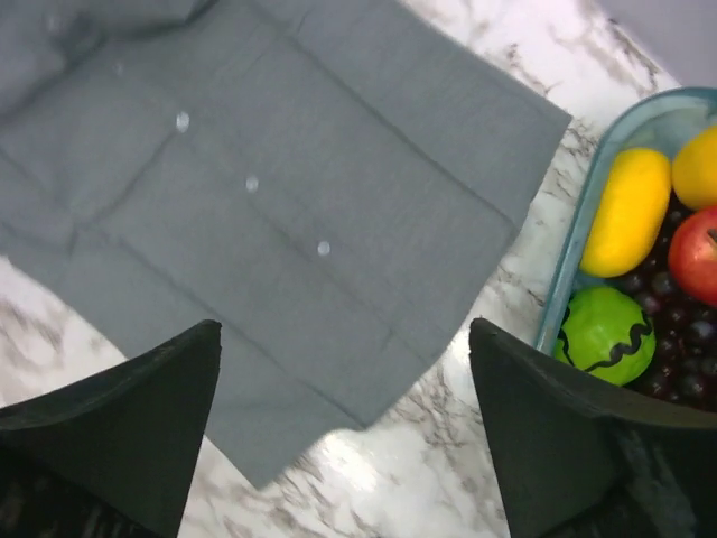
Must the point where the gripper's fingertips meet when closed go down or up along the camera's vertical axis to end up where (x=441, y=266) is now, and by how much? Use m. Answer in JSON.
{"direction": "up", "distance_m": 0.024}

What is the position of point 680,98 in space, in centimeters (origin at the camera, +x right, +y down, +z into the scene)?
(24.1, -13.1, 32.8)

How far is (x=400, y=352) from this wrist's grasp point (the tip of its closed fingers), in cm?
26.5

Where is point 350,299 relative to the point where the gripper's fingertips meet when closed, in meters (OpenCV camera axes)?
(-0.005, 0.007, 0.261)

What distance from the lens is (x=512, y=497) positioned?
0.11 metres

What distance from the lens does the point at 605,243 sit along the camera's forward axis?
35.1 centimetres

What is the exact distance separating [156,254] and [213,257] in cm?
5.7

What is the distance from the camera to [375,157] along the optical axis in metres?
0.41

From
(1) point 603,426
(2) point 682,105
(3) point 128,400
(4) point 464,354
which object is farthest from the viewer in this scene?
(4) point 464,354

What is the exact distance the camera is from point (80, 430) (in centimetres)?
7.4

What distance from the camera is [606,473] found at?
0.07m

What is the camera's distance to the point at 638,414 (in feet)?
0.23

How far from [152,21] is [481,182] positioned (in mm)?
346

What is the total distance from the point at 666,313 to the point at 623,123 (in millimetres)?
155

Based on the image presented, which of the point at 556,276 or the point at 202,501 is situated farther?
the point at 202,501

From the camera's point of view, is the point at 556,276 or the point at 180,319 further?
the point at 180,319

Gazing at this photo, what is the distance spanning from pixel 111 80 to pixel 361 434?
416 mm

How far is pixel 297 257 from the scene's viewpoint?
0.41 metres

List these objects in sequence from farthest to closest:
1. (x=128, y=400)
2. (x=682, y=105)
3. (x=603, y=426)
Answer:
(x=682, y=105), (x=128, y=400), (x=603, y=426)

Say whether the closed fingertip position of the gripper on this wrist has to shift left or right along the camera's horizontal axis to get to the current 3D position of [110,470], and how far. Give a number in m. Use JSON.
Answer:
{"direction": "left", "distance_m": 0.042}

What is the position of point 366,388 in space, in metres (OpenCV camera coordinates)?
(0.005, 0.108, 0.406)

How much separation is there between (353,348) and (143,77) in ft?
1.08

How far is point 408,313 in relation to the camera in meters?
0.41

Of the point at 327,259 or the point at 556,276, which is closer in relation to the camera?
the point at 556,276

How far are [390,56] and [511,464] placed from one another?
398 mm

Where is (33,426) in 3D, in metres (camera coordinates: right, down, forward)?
(-0.049, 0.023, 0.064)

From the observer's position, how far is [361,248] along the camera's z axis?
41.1 cm
